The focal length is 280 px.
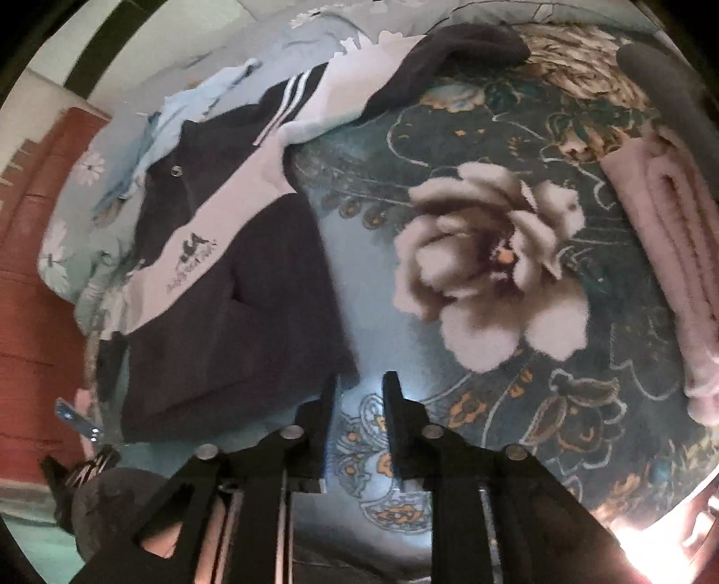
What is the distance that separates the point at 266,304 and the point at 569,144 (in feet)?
1.016

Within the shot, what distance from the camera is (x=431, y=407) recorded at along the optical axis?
16.9cm

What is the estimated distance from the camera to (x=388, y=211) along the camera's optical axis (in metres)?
0.214

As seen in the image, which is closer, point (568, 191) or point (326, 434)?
point (326, 434)

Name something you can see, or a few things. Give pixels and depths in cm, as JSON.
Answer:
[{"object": "dark jacket", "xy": [234, 315], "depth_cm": 24.8}, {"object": "blue floral blanket", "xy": [494, 148], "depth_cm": 18.3}]

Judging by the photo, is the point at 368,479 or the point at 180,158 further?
the point at 180,158

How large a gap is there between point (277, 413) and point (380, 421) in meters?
0.087

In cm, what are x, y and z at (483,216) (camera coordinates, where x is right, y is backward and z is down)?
(8.8, -17.9, -6.8)

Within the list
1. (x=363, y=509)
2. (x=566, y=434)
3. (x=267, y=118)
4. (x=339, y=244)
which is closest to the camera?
(x=566, y=434)

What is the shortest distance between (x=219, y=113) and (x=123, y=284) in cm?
44.1

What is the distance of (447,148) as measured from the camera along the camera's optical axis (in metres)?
0.202

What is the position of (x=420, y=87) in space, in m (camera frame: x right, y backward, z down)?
(0.067, -0.230, -0.248)

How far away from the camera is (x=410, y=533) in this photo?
15.4 cm

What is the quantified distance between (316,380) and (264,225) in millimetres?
167

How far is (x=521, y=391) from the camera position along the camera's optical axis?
0.480 ft

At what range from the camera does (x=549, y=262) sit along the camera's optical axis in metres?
0.152

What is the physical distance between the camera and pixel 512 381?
5.91 inches

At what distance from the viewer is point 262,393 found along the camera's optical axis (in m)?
0.215
